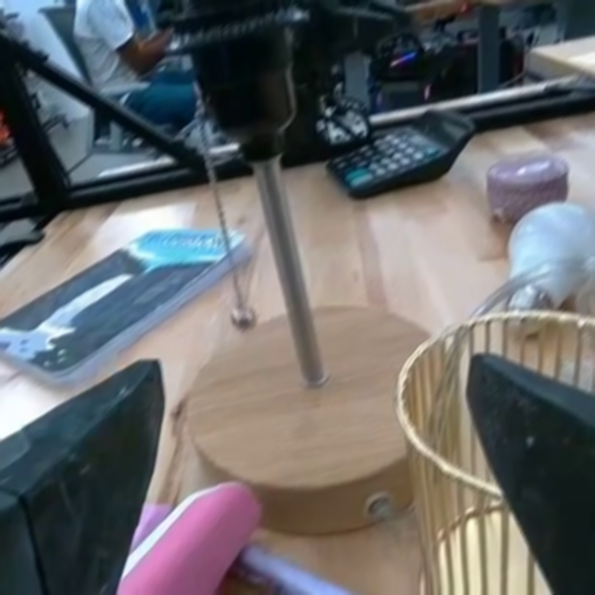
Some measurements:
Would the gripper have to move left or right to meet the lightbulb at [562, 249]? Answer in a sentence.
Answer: With respect to the fingers, the lightbulb at [562, 249] is located on the right.
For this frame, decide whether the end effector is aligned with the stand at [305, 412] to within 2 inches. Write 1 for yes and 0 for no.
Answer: 0
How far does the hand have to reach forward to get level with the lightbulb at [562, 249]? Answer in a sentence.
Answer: The axial distance from the jaws to the lightbulb at [562, 249] is 8.2 inches.
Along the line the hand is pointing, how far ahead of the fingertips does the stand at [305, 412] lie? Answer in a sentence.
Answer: To be level with the stand at [305, 412], the gripper must still advance 5.1 inches.
